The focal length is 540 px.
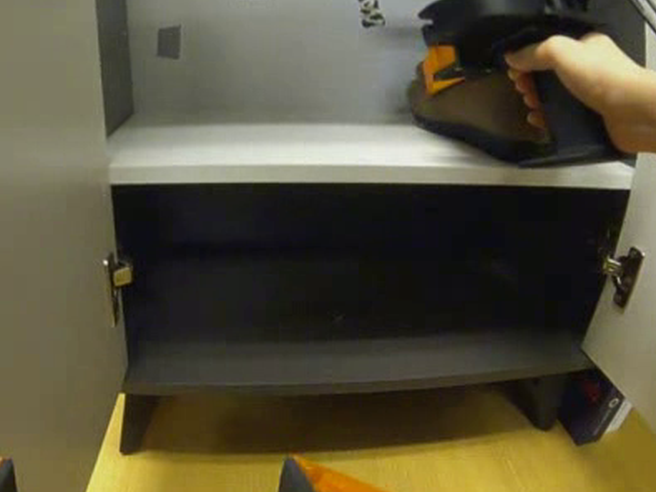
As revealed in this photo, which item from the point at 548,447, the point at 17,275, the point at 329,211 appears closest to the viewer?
the point at 17,275

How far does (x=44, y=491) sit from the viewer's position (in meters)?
0.213

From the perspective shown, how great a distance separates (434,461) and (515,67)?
413 millimetres

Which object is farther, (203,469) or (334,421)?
(334,421)

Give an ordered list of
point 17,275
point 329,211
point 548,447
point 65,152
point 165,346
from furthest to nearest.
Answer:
point 329,211
point 548,447
point 165,346
point 65,152
point 17,275

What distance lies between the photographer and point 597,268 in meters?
0.508

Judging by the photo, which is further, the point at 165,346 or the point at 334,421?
the point at 334,421

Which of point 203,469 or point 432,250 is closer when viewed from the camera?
point 203,469

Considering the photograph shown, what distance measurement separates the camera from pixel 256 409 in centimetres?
55.2

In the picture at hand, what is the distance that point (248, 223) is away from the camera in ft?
2.198

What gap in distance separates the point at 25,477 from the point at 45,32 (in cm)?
24.5

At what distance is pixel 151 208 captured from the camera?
2.092ft

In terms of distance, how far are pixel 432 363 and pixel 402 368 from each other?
0.031m

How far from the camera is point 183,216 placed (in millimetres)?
651

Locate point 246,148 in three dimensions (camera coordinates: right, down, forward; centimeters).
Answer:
(-6.5, -9.1, 42.8)

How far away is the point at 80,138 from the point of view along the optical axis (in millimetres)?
281

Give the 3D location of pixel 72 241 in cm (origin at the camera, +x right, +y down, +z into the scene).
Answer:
(-14.1, -0.3, 26.9)

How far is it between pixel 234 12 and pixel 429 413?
0.559 m

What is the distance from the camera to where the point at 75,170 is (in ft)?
0.894

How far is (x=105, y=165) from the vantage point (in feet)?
1.120

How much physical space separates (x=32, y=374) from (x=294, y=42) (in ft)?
1.720

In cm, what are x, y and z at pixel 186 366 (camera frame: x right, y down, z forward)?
(-11.8, 12.0, 43.8)

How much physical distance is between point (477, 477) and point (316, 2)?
610mm
